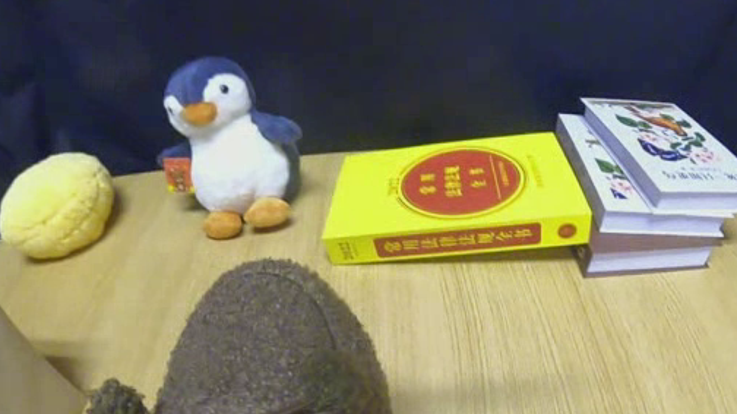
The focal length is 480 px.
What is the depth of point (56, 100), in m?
0.778
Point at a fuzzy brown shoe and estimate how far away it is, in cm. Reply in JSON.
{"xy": [269, 391], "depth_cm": 13.7}
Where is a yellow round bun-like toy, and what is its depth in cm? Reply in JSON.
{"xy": [56, 204], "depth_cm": 50.2}
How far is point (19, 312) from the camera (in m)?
0.472
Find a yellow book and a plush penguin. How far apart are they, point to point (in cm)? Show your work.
Yellow book: at (455, 196), depth ≈ 47.2 cm
Plush penguin: at (227, 149), depth ≈ 50.9 cm
Gap in the image plane ≈ 25.4 cm
Depth gap = 50.9 − 47.2 = 3.7 cm
Straight-line distance = √(gap in the image plane² + depth gap²) = √(25.4² + 3.7²) = 25.7 cm
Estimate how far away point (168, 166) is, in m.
0.545
